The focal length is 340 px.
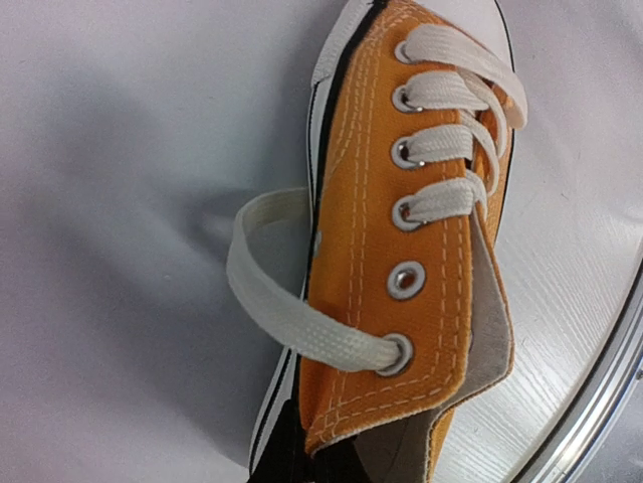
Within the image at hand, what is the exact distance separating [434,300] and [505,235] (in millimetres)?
125

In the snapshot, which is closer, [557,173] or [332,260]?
[332,260]

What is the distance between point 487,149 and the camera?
0.297 feet

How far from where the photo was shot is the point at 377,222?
0.077 m

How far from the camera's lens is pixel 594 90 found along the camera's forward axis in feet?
0.593

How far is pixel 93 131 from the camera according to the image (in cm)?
11.2

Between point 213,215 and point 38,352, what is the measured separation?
0.335ft

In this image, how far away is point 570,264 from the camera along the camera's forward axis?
178 millimetres

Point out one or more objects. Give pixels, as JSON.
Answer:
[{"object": "lace", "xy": [272, 296]}]

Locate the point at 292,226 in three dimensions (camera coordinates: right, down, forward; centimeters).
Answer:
(-0.8, -0.3, 13.2)

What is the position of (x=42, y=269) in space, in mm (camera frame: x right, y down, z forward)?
(-111, 14, 110)

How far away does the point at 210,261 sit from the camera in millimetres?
127

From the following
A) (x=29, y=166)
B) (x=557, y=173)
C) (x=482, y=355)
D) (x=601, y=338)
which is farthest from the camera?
(x=601, y=338)

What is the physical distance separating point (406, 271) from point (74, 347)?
134mm

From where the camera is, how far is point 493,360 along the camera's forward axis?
6.6cm

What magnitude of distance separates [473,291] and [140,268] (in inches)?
4.50

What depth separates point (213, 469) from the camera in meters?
0.132
